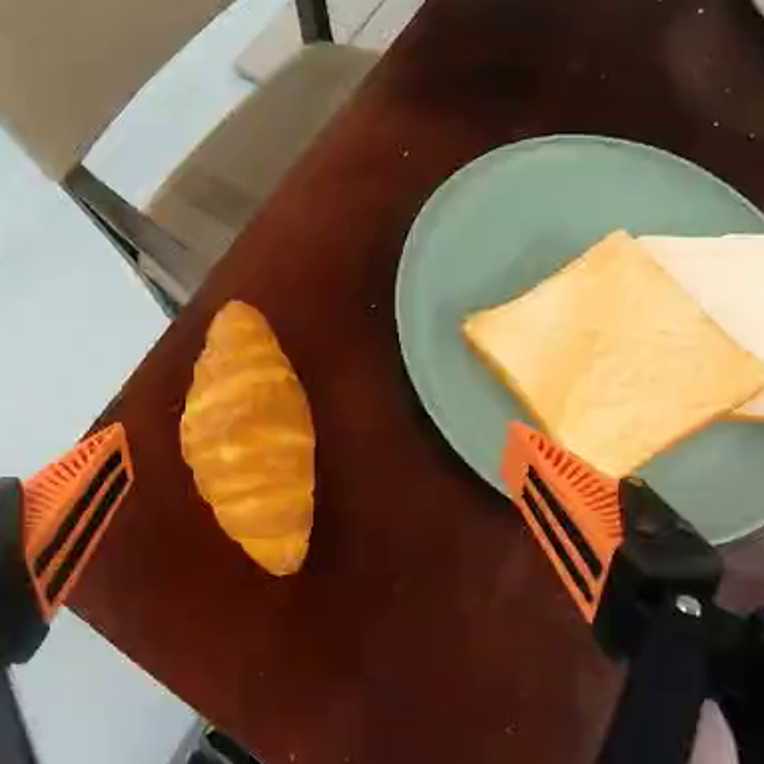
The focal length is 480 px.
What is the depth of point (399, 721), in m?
0.226
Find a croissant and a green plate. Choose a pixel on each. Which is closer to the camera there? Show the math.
Croissant: pixel (246, 417), depth ≈ 23.2 cm
Green plate: pixel (533, 200), depth ≈ 31.7 cm
Comparison: 23.2 < 31.7
Answer: croissant
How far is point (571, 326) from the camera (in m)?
0.266
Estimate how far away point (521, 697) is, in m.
0.229
